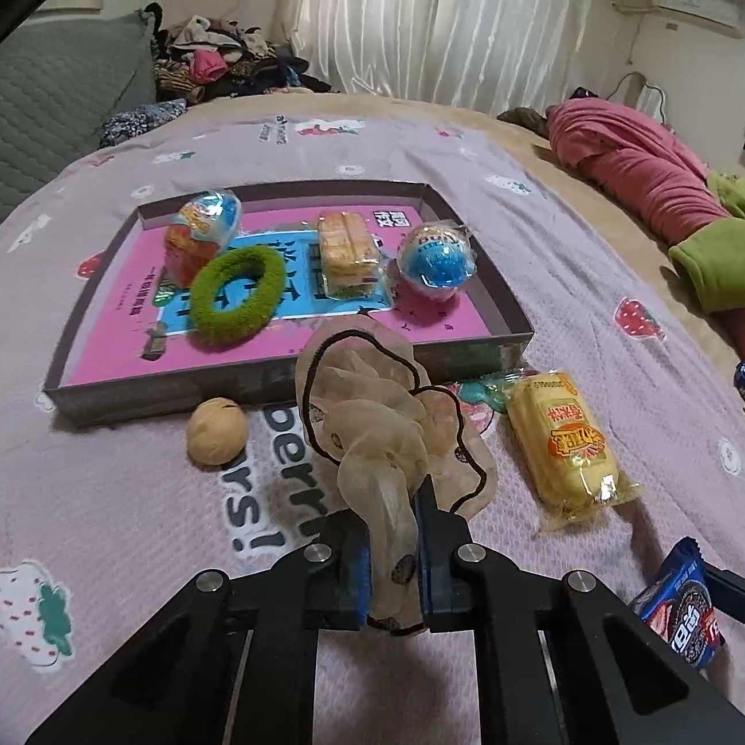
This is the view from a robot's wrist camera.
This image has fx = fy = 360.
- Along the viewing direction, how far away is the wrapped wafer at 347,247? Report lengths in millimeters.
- 231 mm
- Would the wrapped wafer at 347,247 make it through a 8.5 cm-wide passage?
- Yes
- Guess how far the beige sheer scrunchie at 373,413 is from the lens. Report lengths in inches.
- 4.1 in
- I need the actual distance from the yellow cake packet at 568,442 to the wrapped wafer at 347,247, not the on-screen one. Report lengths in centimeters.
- 18.8 cm
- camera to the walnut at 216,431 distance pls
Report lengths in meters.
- 0.152 m
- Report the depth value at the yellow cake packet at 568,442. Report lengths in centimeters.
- 15.9 cm
